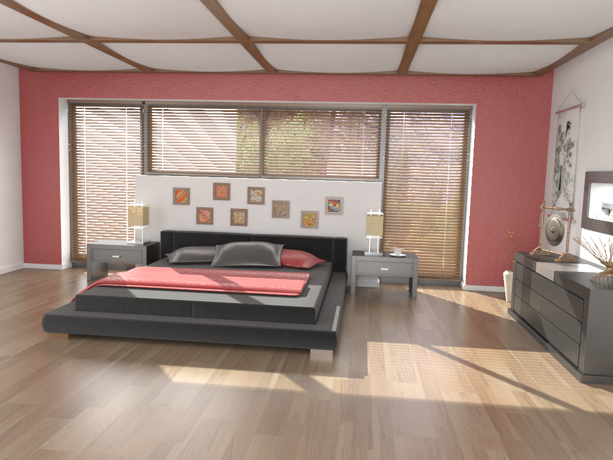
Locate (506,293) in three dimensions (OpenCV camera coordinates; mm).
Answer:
(2098, 664, 5578)

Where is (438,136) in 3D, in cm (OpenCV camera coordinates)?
(152, -108, 613)

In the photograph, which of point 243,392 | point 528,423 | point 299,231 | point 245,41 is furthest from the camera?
point 299,231

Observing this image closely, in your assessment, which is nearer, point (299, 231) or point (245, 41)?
point (245, 41)

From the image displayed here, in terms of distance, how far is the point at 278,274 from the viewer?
4.91m

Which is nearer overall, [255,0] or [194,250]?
[255,0]

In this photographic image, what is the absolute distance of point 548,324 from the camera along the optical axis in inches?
160

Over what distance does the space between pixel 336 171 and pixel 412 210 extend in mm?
1013

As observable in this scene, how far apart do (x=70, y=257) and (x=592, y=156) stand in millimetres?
6022

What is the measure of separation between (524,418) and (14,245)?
599 cm

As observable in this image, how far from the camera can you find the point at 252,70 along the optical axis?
19.1ft

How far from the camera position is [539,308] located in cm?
427

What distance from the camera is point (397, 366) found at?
3.58m

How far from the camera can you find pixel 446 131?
243 inches

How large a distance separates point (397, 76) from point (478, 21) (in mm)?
2378

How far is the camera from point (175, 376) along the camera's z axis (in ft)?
10.8

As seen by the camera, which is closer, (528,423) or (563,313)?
(528,423)

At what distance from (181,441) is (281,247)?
129 inches

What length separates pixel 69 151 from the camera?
6662mm

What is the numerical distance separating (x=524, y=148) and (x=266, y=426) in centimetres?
454

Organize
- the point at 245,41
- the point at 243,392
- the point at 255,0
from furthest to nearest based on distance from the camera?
the point at 245,41 → the point at 255,0 → the point at 243,392

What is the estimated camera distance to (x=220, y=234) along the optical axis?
605 cm

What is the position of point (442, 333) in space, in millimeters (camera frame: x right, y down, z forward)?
(1121, 855, 4368)
